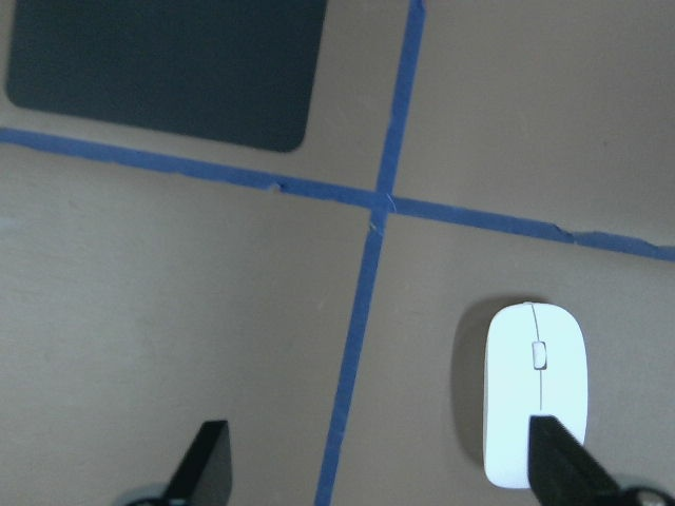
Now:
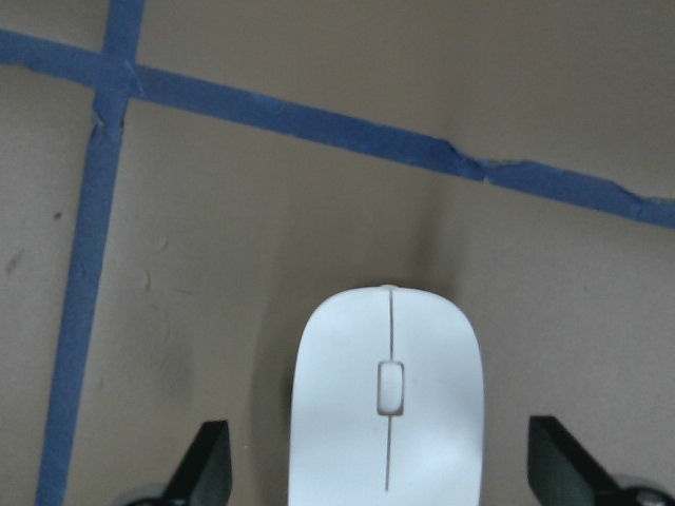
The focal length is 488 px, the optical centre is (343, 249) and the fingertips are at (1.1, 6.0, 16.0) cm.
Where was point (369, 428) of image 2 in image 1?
[530, 376]
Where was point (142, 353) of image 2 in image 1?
[391, 349]
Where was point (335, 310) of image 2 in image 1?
[505, 316]
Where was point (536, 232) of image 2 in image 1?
[602, 269]
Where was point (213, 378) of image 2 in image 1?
[430, 361]
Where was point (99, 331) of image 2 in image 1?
[368, 338]
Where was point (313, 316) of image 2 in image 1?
[493, 320]
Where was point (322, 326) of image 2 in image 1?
[498, 324]
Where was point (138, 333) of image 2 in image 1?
[389, 338]
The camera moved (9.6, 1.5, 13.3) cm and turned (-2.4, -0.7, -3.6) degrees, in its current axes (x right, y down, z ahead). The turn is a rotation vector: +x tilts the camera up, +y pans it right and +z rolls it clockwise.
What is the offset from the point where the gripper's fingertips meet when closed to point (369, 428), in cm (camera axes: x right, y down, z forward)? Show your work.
In image 1: (530, 376)
Lens distortion: small
Without the rotation = (530, 376) rotated by (2.4, 0.7, 3.6) degrees = (527, 367)
Shift in x = 527 - 369 = 158 px
Pixels from centre = 527 - 343 = 184 px
Depth = (focal length * move right - pixels from centre * move ahead) / shift = (488 * 9.6 - 184 * 13.3) / 158 = (4684.8 - 2447.2) / 158 = 2237.6 / 158 = 14.2 cm
Right of the camera = (x - centre x) * depth / focal length = (369 - 343) * 14.2 / 488 = 0.8 cm
Down from the camera = (y - centre y) * depth / focal length = (428 - 249) * 14.2 / 488 = 5.2 cm
Offset = (right, down, depth) - fingertips = (0.8, 5.2, 14.2) - (1.1, 6.0, 16.0) = (-0.3, -0.8, -1.8) cm
Is that point where the fingertips would close? yes
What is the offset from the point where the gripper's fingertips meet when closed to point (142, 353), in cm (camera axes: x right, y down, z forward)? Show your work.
In image 1: (391, 349)
Lens distortion: small
Without the rotation = (391, 349) rotated by (2.4, 0.7, 3.6) degrees = (391, 331)
Shift in x = 391 - 142 = 249 px
Pixels from centre = 391 - 343 = 48 px
Depth = (focal length * move right - pixels from centre * move ahead) / shift = (488 * 9.6 - 48 * 13.3) / 249 = (4684.8 - 638.4) / 249 = 4046.4 / 249 = 16.3 cm
Right of the camera = (x - centre x) * depth / focal length = (142 - 343) * 16.3 / 488 = -6.7 cm
Down from the camera = (y - centre y) * depth / focal length = (353 - 249) * 16.3 / 488 = 3.5 cm
Offset = (right, down, depth) - fingertips = (-6.7, 3.5, 16.3) - (1.1, 6.0, 16.0) = (-7.8, -2.5, 0.3) cm
Is that point where the fingertips would close? no
